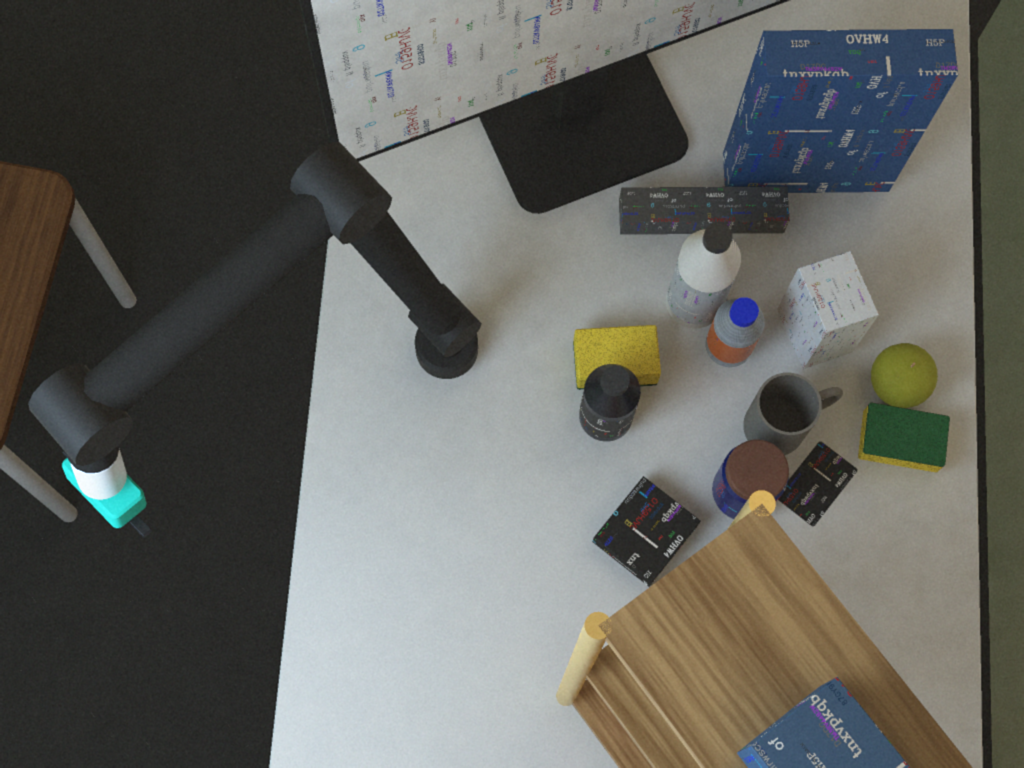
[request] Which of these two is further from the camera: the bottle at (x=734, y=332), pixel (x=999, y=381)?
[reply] pixel (x=999, y=381)
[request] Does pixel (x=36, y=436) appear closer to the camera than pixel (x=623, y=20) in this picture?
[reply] no
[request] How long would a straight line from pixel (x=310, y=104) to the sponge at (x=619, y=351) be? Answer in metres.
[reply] 1.24 metres
